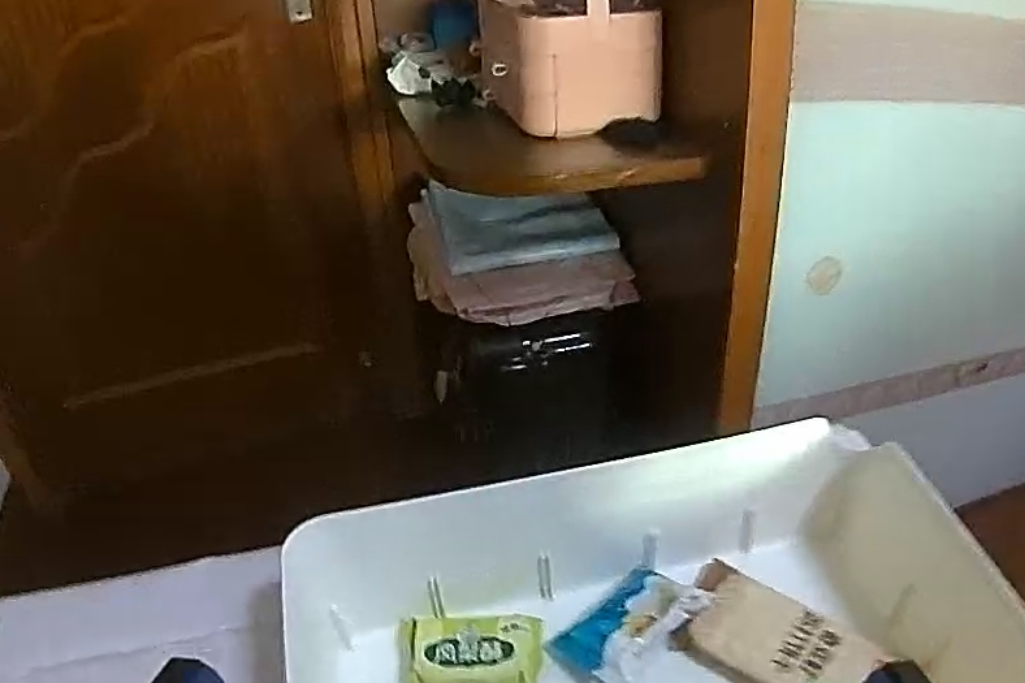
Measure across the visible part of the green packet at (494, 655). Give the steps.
Actual size ≈ 7.6 cm
Edge pixels: (400, 652), (547, 657)
Apparent size = √((547 - 400)² + (657 - 652)²) = 147 px
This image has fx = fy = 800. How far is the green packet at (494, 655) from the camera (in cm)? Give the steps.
Distance = focal length × actual size / apparent size = 800 × 7.6 / 147 = 41.4 cm
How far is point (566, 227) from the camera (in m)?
1.19
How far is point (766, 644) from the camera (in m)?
0.39
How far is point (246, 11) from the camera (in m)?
1.09
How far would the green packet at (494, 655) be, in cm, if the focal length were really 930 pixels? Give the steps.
Distance = focal length × actual size / apparent size = 930 × 7.6 / 147 = 48.1 cm
